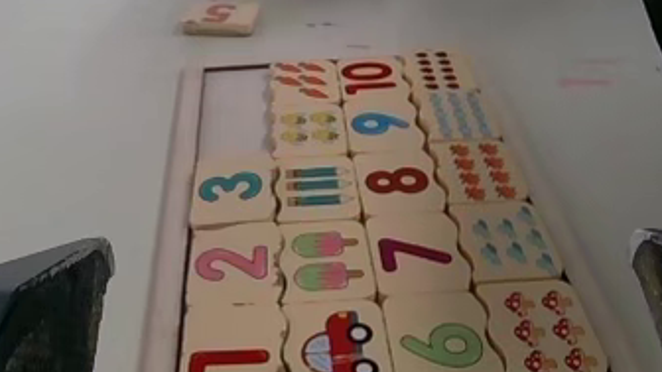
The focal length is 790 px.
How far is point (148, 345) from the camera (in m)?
0.218
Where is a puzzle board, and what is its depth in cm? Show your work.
Location: (373, 280)
Endpoints: (156, 267), (574, 236)
Span in pixels = sqrt((574 - 156)**2 + (267 - 236)**2) = 419 px
Actual span ~ 13.2 cm
Distance = focal length * actual span / span in pixels = 790 * 13.2 / 419 = 24.9 cm
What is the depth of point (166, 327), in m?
0.221
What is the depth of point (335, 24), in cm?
38.2
